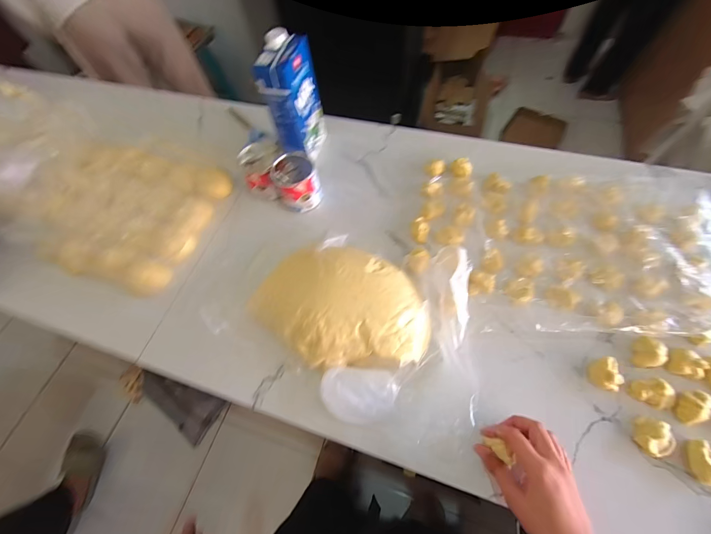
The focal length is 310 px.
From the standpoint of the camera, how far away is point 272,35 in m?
0.50

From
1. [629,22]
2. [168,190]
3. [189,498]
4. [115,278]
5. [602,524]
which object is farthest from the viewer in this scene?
[629,22]

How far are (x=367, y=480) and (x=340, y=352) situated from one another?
817 mm

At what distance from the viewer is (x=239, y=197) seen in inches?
23.77

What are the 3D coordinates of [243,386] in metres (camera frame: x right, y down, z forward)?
(-0.163, 0.174, 0.456)

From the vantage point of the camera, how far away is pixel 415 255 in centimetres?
51.2

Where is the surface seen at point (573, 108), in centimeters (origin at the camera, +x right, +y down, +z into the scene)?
(126.3, -91.4, 181.4)

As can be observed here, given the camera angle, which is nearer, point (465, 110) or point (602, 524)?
point (602, 524)

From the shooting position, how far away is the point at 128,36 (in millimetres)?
1074

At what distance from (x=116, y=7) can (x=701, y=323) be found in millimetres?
1648

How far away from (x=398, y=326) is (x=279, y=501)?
3.468 ft

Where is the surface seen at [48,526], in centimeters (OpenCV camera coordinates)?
(-98.4, 82.9, 100.5)

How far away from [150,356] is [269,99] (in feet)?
1.48

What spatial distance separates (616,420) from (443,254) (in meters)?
0.30

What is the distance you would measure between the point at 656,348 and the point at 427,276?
12.14 inches

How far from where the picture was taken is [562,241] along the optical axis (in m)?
0.49

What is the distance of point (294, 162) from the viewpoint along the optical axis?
21.26 inches

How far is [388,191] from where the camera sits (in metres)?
0.60

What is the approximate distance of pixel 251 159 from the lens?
55.3cm

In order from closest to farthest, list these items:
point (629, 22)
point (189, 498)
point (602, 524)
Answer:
point (602, 524)
point (189, 498)
point (629, 22)

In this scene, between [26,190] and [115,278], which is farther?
[26,190]

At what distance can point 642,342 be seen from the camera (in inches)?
16.63
